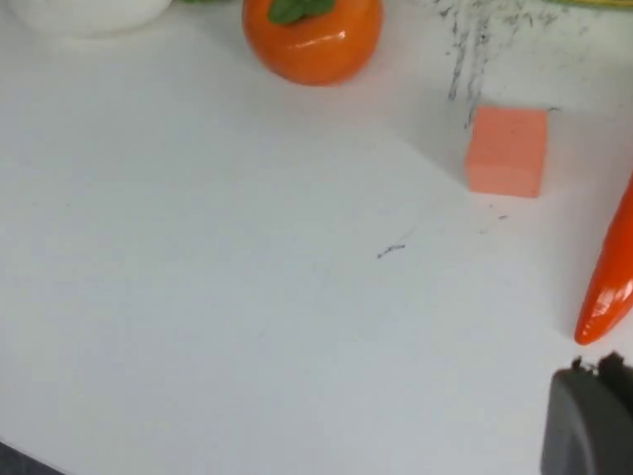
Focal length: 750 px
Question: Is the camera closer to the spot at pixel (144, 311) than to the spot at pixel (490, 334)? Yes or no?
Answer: No.

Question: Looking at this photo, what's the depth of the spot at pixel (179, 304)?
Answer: Roughly 454 millimeters.

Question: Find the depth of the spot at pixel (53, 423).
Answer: It's roughly 448 millimeters from the lens.

